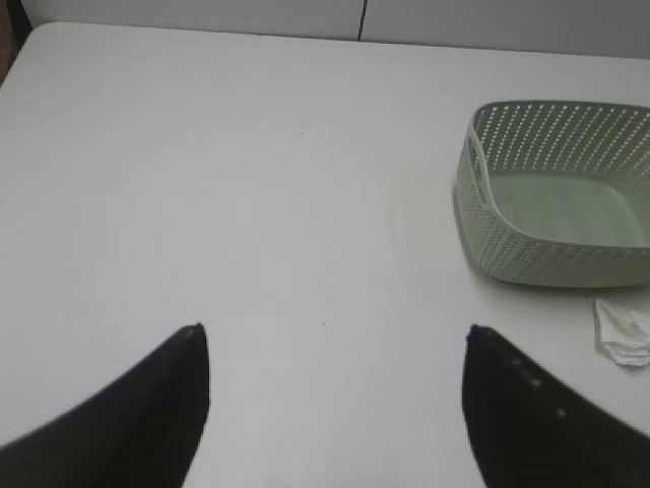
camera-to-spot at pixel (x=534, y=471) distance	8.3 cm.
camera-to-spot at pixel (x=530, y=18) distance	63.6 cm.
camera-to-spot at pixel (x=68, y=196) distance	43.5 cm.
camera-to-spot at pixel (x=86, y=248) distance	40.7 cm.
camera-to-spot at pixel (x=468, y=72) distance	59.3 cm.
